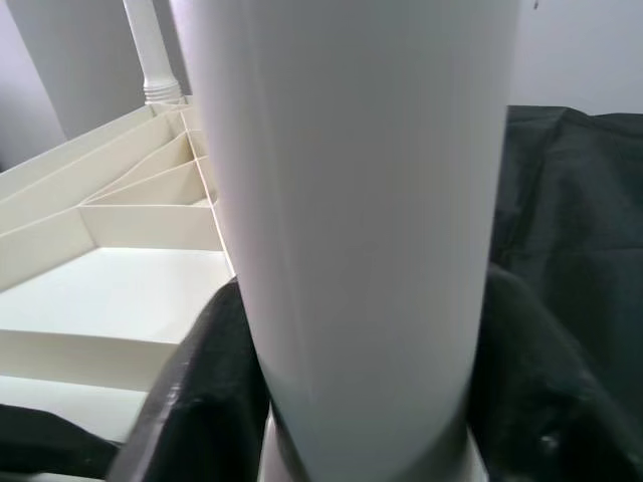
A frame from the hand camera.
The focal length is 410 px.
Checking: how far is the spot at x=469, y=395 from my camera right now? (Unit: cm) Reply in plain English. Depth: 6.4 centimeters.
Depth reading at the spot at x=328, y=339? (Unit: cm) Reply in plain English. About 5.4 centimeters from the camera.
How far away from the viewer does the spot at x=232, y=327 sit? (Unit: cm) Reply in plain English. The camera is 6.5 centimeters from the spot at x=232, y=327.
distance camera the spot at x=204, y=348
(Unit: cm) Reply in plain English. 6.3 centimeters from the camera.
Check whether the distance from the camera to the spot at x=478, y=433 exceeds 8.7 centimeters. No.
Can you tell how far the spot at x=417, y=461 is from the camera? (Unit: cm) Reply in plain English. Maybe 6.2 centimeters.
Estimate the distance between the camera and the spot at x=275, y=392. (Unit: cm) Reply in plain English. 6.2 centimeters from the camera.
